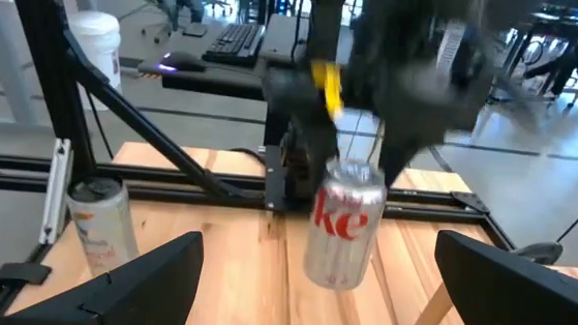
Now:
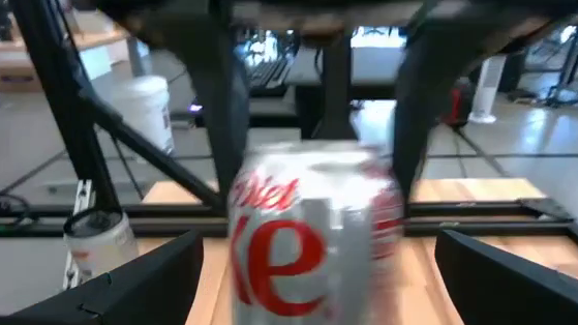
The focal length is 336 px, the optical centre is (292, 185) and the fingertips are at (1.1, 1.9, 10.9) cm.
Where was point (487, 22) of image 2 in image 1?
[451, 106]
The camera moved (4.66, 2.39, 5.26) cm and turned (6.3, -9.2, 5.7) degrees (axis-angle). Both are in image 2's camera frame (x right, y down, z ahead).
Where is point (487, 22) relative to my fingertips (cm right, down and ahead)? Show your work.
Match in image 1: (451, 106)
Lens distortion: small
Without the rotation = (451, 106) rotated by (-6.3, 9.2, -5.7) degrees = (510, 120)
Shift in y = 120 - 22 = 98 px
Pixels from centre = 120 - 185 = -65 px
Depth = (focal length * move down - pixels from centre * move ahead) / shift = (336 * 2.39 - (-65) * 5.26) / 98 = (803.04 - (-341.9)) / 98 = 1144.94 / 98 = 11.7 cm
Right of the camera = (x - centre x) * depth / focal length = (487 - 292) * 11.7 / 336 = 6.8 cm
Down from the camera = (y - centre y) * depth / focal length = (22 - 185) * 11.7 / 336 = -5.7 cm
From the fingertips = (right, down, depth) - fingertips = (6.8, -5.7, 11.7) - (1.1, 1.9, 10.9) = (5.7, -7.6, 0.8) cm
Between the fingers? no
